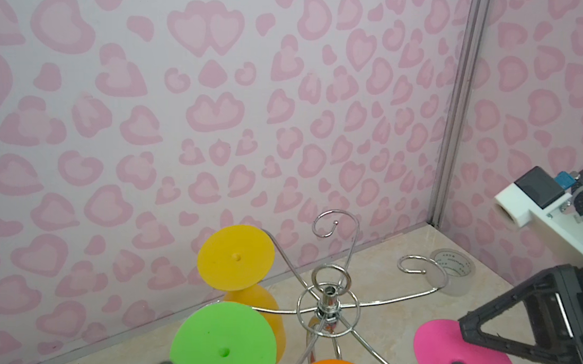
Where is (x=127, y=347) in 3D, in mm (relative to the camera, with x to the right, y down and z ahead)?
(-296, 281, 666)

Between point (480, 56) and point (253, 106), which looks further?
point (480, 56)

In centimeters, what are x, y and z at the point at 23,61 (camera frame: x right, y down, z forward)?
(-35.4, -15.1, 48.9)

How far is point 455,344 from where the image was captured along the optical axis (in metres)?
0.284

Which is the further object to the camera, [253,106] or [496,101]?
[496,101]

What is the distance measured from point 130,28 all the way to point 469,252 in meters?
0.925

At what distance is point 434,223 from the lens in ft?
3.310

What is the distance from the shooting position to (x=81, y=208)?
0.593m

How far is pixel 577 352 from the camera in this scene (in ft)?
0.764

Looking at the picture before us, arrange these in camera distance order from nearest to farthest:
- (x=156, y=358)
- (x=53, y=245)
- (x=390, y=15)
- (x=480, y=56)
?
1. (x=53, y=245)
2. (x=156, y=358)
3. (x=390, y=15)
4. (x=480, y=56)

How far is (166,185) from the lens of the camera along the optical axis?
64.1 cm

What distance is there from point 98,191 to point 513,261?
906 millimetres

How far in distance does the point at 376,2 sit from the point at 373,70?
0.403 ft

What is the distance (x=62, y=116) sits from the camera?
0.533 metres

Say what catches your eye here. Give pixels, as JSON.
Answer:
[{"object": "green glass", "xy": [222, 354]}, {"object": "yellow glass", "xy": [235, 256]}]

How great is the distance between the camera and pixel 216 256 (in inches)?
14.15

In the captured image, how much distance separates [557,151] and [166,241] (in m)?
0.804

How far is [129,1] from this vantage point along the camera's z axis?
20.33 inches
